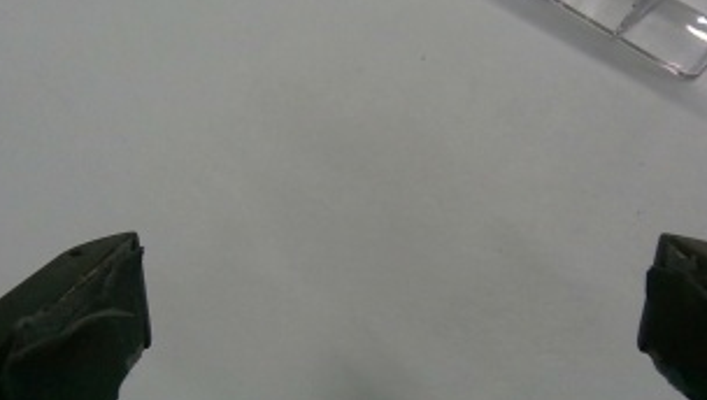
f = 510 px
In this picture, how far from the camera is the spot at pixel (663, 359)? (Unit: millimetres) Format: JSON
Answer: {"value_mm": 81}
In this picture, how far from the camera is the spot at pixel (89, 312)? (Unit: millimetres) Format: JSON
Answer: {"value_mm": 69}
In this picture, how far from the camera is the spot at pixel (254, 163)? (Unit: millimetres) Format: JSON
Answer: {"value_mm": 202}
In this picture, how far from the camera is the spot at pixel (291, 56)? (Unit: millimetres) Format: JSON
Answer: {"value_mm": 238}
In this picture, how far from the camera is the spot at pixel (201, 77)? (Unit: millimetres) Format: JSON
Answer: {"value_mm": 226}
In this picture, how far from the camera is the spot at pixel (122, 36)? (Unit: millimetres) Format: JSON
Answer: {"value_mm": 237}
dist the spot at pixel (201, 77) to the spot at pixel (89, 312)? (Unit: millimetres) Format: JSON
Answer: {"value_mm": 175}
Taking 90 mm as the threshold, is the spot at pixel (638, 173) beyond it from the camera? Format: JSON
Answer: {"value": true}
